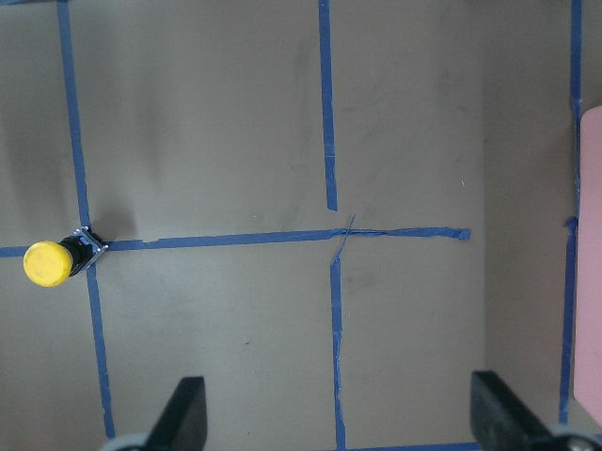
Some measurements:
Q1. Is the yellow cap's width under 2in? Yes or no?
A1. yes

